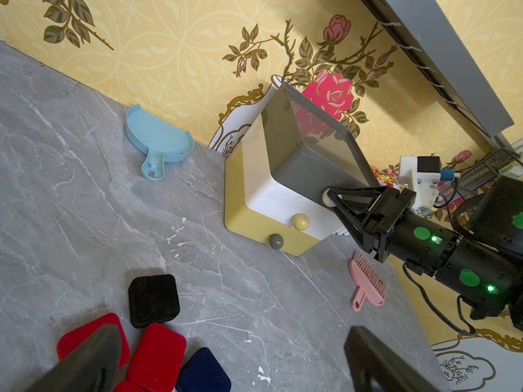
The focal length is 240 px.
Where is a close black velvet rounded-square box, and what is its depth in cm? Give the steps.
Location: (153, 296)
Edges: (129, 303), (178, 298)
Size in the image = √((178 − 129)² + (303 − 298)²) = 49 px
True size ≈ 6.0 cm
Depth = focal length × true size / size in the image = 240 × 6.0 / 49 = 29.4 cm
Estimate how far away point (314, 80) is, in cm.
51.6
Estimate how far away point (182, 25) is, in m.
0.432
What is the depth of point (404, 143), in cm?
64.6
